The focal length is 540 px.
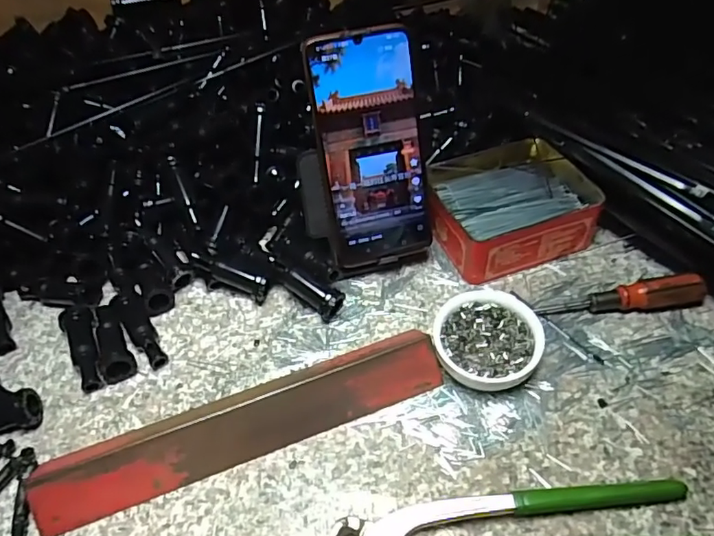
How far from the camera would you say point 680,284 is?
0.390 m

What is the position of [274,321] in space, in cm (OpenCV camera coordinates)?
(-6.4, 4.1, 41.6)

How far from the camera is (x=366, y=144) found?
0.391m

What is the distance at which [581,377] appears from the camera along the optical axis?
36.8 cm

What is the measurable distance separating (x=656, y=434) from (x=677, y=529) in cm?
5.7

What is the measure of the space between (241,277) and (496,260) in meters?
0.197

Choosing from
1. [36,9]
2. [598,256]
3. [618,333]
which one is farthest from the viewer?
[36,9]

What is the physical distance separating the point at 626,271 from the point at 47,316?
1.526 feet

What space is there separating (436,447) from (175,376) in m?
0.189

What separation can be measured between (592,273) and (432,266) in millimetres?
127

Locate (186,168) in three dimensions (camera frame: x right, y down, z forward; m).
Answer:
(-0.140, -0.081, 0.444)

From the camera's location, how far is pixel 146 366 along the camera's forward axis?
39.3 centimetres

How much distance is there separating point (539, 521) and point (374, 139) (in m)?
0.267

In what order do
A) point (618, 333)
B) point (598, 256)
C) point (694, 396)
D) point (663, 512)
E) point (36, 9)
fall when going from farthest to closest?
point (36, 9) > point (598, 256) > point (618, 333) > point (694, 396) > point (663, 512)

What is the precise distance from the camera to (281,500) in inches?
12.75

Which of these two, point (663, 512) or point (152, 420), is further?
point (152, 420)

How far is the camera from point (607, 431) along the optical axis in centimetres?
34.2

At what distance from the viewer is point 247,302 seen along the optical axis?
43.1cm

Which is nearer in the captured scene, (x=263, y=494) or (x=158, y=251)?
(x=263, y=494)

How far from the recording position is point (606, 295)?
40.0cm

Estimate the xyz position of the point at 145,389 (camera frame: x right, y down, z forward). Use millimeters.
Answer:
(-149, 85, 381)

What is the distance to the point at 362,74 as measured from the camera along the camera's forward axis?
373 mm

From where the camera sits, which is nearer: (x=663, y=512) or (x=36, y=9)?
(x=663, y=512)
